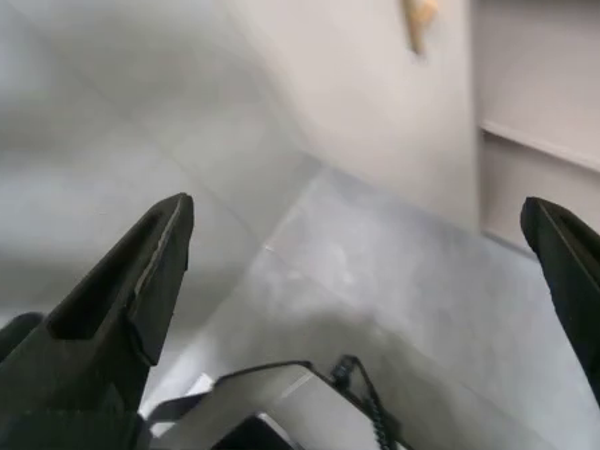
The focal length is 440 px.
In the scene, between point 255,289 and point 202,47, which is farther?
point 255,289

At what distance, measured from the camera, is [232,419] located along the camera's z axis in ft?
2.68

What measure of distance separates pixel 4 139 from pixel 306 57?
0.38m

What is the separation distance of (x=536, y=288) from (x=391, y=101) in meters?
0.55

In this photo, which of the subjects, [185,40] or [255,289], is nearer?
[185,40]

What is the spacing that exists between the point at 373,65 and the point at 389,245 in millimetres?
581

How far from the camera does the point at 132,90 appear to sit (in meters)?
0.62

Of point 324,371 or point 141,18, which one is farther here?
point 324,371

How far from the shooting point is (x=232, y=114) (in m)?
0.76

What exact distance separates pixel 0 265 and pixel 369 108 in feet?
1.76

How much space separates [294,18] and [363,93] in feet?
0.34

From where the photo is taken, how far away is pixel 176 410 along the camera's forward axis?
2.880ft

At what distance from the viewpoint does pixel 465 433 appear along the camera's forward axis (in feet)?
2.41

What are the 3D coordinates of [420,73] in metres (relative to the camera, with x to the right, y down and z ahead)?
(0.110, -0.138, 0.389)

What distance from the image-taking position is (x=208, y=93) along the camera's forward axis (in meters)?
0.71

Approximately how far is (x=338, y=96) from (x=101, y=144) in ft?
1.13

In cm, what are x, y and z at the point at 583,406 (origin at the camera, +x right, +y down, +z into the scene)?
(46.2, 29.6, 68.3)

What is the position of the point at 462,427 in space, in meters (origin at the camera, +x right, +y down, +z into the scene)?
(0.281, 0.349, 0.739)

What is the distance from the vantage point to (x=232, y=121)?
0.77 m

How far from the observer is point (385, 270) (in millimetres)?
935

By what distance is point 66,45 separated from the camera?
543 mm
